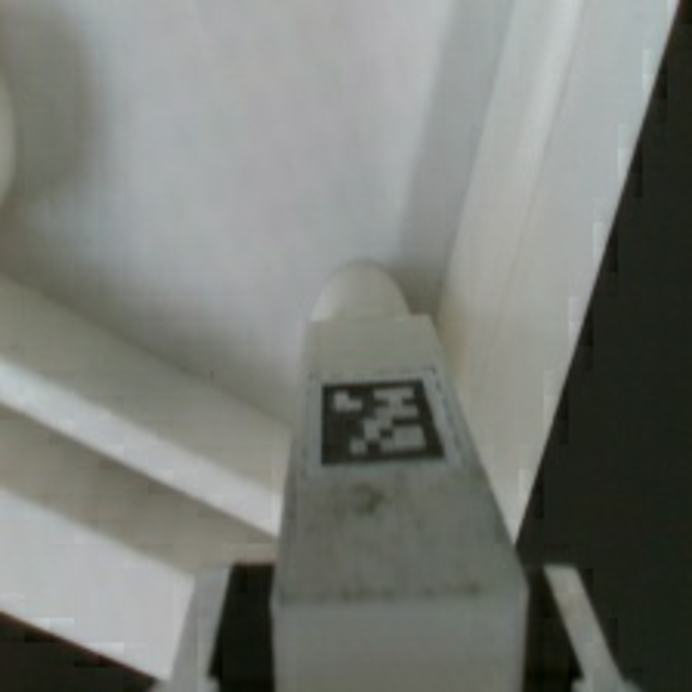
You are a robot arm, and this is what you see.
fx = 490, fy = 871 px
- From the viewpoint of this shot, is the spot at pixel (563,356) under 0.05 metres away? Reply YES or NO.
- NO
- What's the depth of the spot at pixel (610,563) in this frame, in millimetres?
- The depth is 170 millimetres.
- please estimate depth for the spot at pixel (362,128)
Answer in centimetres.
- The depth is 13.4 centimetres.
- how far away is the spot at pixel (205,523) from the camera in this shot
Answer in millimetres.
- The camera is 135 millimetres from the spot at pixel (205,523).
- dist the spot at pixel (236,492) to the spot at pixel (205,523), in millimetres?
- Roughly 18 millimetres in a straight line.
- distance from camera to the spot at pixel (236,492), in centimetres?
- The depth is 12.3 centimetres.
